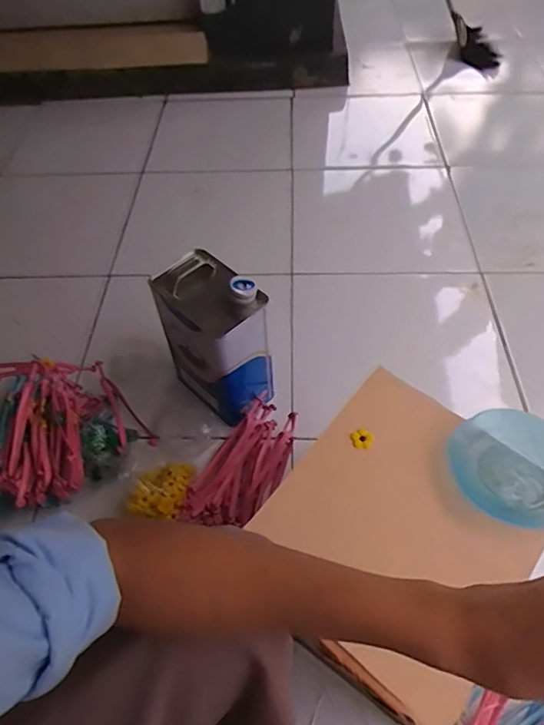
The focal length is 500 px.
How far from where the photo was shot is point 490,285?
1.038 meters

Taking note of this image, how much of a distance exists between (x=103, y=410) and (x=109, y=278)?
32.6 cm

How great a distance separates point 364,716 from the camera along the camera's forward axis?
600 mm

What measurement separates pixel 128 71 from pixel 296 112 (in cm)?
47.4

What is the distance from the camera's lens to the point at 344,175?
175.4cm

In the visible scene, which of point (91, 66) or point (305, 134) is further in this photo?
point (305, 134)

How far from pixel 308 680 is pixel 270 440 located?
0.326 meters

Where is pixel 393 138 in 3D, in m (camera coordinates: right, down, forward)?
(0.427, -0.785, 1.756)

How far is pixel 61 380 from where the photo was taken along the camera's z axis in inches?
31.87

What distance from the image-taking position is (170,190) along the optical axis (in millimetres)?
1251

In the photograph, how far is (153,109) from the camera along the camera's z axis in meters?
1.394

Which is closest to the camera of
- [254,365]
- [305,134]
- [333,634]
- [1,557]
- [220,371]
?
[333,634]

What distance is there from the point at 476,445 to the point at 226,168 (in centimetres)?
96.7

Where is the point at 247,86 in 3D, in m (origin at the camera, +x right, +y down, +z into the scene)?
(-0.071, -0.810, 1.469)

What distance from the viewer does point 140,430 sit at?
32.58 inches

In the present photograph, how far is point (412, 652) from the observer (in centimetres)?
26.1

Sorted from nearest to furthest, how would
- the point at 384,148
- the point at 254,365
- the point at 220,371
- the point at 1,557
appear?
the point at 220,371, the point at 254,365, the point at 1,557, the point at 384,148

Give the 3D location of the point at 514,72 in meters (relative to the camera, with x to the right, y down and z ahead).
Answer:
(1.045, -1.250, 2.159)

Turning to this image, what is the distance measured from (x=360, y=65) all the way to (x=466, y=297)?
1.055 m

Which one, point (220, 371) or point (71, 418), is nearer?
point (220, 371)

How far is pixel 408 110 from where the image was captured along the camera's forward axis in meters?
1.669

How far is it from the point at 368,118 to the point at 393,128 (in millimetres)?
140

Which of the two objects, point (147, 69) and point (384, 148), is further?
point (384, 148)
